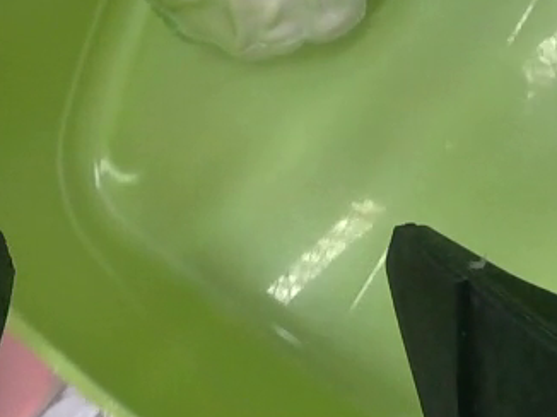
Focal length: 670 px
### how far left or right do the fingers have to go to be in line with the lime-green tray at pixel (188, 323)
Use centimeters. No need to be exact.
left by 1

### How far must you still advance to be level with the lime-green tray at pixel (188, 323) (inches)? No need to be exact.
2

